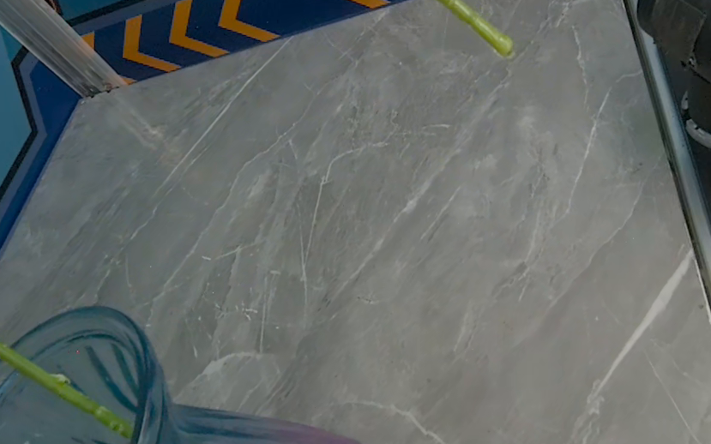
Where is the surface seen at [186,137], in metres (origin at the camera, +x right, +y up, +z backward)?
(-0.186, 0.094, -0.679)

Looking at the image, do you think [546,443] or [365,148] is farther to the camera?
[365,148]

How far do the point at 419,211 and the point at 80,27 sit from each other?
0.601 metres

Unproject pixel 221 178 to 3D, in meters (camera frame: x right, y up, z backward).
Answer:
(-0.132, 0.045, -0.613)

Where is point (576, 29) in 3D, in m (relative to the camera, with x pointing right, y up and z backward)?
(0.205, 0.167, -0.497)

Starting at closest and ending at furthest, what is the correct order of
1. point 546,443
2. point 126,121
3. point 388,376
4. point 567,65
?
point 546,443 → point 388,376 → point 567,65 → point 126,121

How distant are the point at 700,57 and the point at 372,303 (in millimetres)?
280

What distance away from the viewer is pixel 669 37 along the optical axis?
309 millimetres

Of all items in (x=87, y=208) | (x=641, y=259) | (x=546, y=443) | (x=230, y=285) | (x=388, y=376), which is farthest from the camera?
(x=87, y=208)

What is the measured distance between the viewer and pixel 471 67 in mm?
534

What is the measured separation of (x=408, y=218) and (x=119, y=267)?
0.304m

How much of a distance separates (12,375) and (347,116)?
379 millimetres

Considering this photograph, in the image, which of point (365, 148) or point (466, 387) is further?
point (365, 148)

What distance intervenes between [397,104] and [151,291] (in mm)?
280

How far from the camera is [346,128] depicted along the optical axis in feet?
1.870

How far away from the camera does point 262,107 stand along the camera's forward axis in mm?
645

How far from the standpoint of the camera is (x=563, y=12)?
1.693 feet

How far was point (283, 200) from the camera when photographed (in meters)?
0.557

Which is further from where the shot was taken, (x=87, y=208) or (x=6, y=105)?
(x=6, y=105)

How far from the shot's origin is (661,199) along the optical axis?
38.7cm

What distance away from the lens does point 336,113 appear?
58.6 centimetres

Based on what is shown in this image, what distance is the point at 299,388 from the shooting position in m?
0.451

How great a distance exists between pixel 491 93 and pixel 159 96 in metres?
0.443
